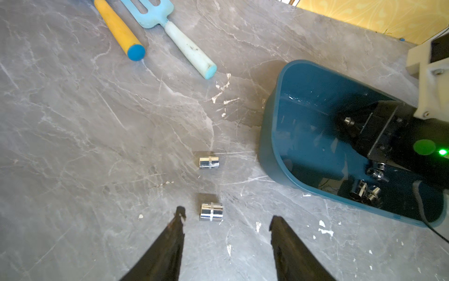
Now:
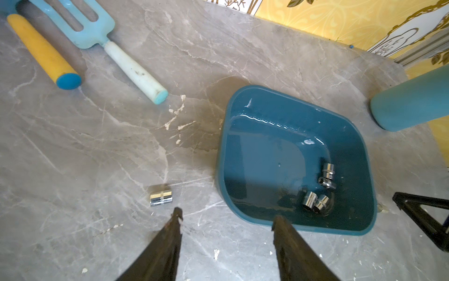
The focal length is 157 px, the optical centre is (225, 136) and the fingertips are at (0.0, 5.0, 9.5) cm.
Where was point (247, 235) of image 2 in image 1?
[289, 213]
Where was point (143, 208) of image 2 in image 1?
[191, 171]
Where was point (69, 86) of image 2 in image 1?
[136, 56]
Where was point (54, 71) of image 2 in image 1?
[126, 42]
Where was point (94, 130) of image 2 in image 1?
[152, 97]
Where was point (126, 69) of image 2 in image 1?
[182, 45]
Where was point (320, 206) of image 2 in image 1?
[371, 197]
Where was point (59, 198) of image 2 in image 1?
[123, 150]
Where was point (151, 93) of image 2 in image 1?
[202, 67]
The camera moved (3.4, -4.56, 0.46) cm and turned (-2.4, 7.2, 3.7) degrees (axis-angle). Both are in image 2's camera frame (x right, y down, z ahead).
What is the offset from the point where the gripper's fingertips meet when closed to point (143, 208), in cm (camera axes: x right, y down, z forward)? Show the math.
In image 1: (191, 171)
Lens distortion: small
Corrected for the turn = (191, 171) rotated by (2.4, -7.2, -3.7) degrees = (172, 168)
Disparity in y = 168 − 208 = -40 px
Pixels from centre = 168 − 136 = 32 px
Depth = (focal length × move down − pixels from centre × move ahead) ÷ disparity = (157 × (-4.56) − 32 × 0.46) ÷ (-40) = (-715.92 − 14.72) ÷ (-40) = -730.64 ÷ (-40) = 18.3 cm
Right of the camera ≈ -9.6 cm
Down from the camera ≈ 7.9 cm
From the fingertips = (right, down, depth) − fingertips = (-9.6, 7.9, 18.3) − (0.0, 5.0, 9.5) = (-9.6, 2.9, 8.8) cm
Between the fingers? no
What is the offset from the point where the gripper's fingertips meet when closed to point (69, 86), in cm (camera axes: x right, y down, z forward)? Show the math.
In image 1: (136, 56)
Lens distortion: small, but non-square pixels can throw off triangulation
Depth by eye ≈ 19.4 cm
Right of the camera ≈ -19.3 cm
Down from the camera ≈ -5.8 cm
From the fingertips = (right, down, depth) − fingertips = (-19.3, -5.8, 19.4) − (0.0, 5.0, 9.5) = (-19.3, -10.8, 9.9) cm
Between the fingers? no
